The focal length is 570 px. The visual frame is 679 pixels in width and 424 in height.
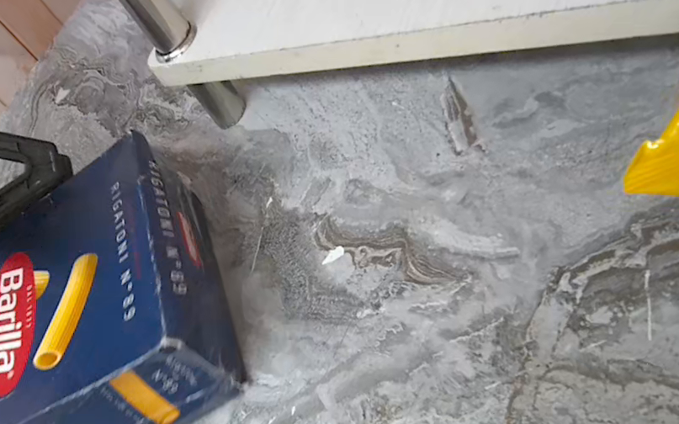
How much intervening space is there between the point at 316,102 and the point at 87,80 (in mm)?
286

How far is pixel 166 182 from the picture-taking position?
296 millimetres

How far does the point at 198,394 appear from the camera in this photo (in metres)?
0.256

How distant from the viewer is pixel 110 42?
548 millimetres

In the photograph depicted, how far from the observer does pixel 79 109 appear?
0.505 metres

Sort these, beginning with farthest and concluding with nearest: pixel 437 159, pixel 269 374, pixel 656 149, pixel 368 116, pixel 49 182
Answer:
pixel 368 116, pixel 437 159, pixel 269 374, pixel 49 182, pixel 656 149

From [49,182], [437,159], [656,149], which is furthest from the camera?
[437,159]

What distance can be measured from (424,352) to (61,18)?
0.657 metres

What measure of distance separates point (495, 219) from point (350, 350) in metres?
0.086

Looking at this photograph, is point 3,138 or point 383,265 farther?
point 383,265

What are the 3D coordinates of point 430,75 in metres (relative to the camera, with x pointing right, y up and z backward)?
(0.047, 0.070, -0.339)

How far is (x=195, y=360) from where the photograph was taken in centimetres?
23.7

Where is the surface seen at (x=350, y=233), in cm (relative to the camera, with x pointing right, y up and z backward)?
(0.3, -1.2, -30.2)

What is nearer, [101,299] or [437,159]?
[101,299]

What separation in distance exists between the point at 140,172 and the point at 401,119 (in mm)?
146

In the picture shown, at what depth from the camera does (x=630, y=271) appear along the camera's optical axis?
23.9 cm

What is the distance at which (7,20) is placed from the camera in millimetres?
639

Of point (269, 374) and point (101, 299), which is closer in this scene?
point (101, 299)

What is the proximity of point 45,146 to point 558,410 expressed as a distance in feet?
0.763

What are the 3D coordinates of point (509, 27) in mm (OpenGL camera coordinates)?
(64, 67, -247)

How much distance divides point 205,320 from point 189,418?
0.167ft

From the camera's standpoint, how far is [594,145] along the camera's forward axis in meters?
0.275

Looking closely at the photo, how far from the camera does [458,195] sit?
0.945ft
